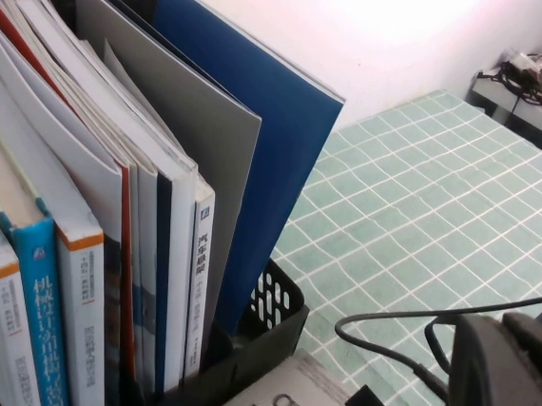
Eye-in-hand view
Tell me which of the holder @ (277, 309) and pixel (324, 39) is more distant from the lens. Answer in a sentence.
Pixel (324, 39) is the more distant one.
Which is the far one, pixel (11, 391) or pixel (454, 163)? Answer in a sentence.
Pixel (454, 163) is farther.
distance from camera to pixel (426, 258) in meters? Tell me briefly.
Maybe 0.740 m.
Pixel (203, 318) — depth in meters? Tell me briefly.
Close to 0.394 m.
Next, the distance between pixel (11, 391) and the holder @ (277, 309). Give it in meters. Answer in a sentence.
It comes to 0.256 m.
How far is pixel (203, 318) located from pixel (324, 39) in meters? Tell me briefly.
Roughly 0.496 m in a straight line.
